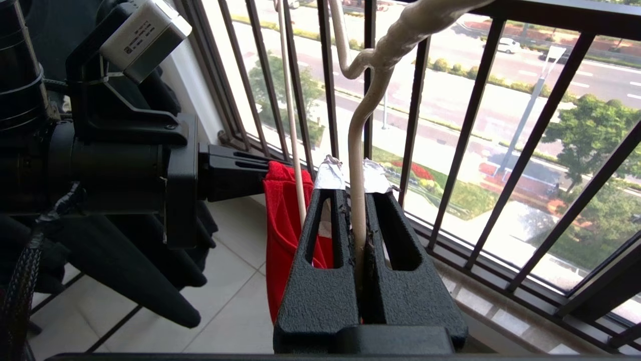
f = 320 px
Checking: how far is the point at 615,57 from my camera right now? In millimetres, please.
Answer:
511 millimetres
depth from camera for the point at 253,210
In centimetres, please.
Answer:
164.0 centimetres
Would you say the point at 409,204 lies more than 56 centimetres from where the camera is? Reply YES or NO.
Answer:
YES
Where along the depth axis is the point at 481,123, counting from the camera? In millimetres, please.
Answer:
730 millimetres
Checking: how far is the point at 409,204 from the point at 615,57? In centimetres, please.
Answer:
65.2 centimetres
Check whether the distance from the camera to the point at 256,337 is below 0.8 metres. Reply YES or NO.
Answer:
NO
